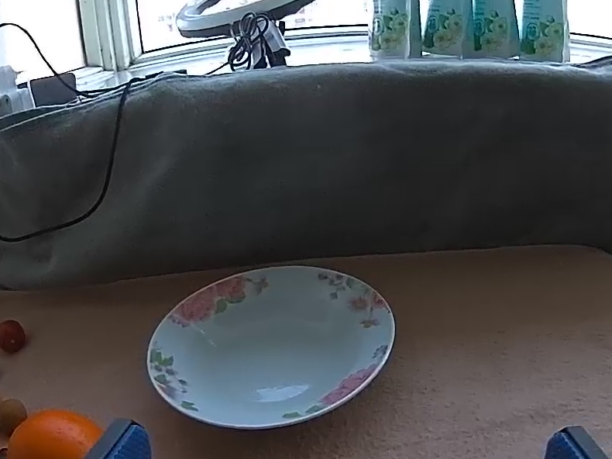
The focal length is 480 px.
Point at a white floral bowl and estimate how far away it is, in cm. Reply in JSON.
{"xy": [273, 345], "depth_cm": 36.5}
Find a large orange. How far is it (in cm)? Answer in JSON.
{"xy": [50, 443], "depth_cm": 22.3}
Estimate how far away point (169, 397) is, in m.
0.286
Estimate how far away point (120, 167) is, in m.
0.384
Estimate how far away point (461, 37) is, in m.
0.497
